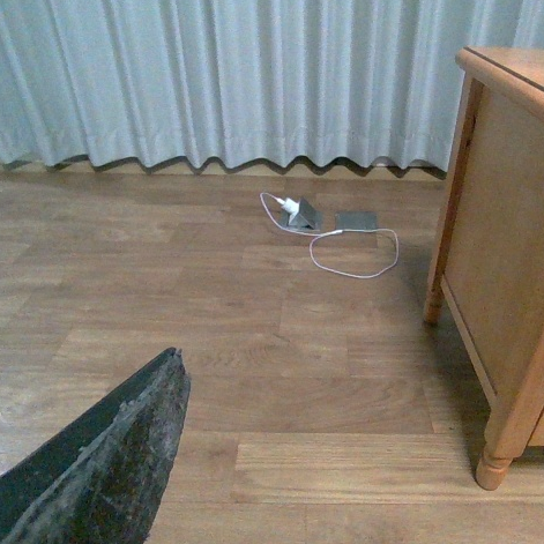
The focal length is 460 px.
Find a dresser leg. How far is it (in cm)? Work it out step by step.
Pixel: (492, 468)
Edges: (477, 465), (503, 476)
Span in pixels = sqrt((503 - 477)^2 + (476 - 465)^2) = 28 px
Real span: about 3.6 cm
Depth = focal length * real span / span in pixels = 460 * 3.6 / 28 = 59.1 cm
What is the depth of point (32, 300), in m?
0.985
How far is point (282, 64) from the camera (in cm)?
141.0
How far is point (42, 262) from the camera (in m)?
1.099
